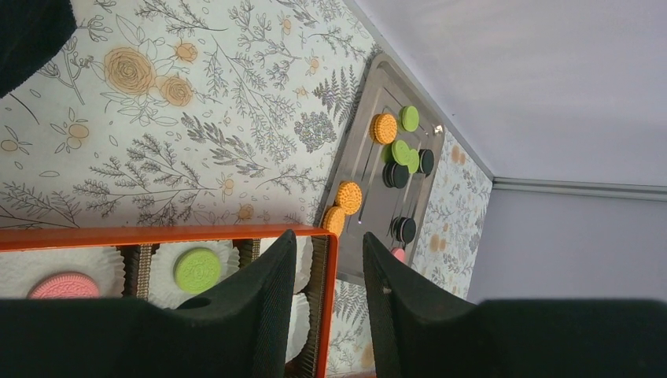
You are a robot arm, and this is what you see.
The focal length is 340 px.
If the pink cookie at <65, 285> is dragged toward the orange cookie at <348, 196>, which side of the pink cookie at <65, 285> leads, right or left? right
In a left-right flipped copy of this picture, which side would the pink cookie at <65, 285> be on relative to the orange cookie at <348, 196>, left or right? right
If the orange cookie at <348, 196> gets picked up only if it is not farther from the camera than the pink cookie at <65, 285>, does the orange cookie at <348, 196> get picked up? no
A time-of-flight sensor at the camera times light round trips. Which gives the shorter round trip: the pink cookie at <65, 285> or the orange cookie at <348, 196>? the pink cookie
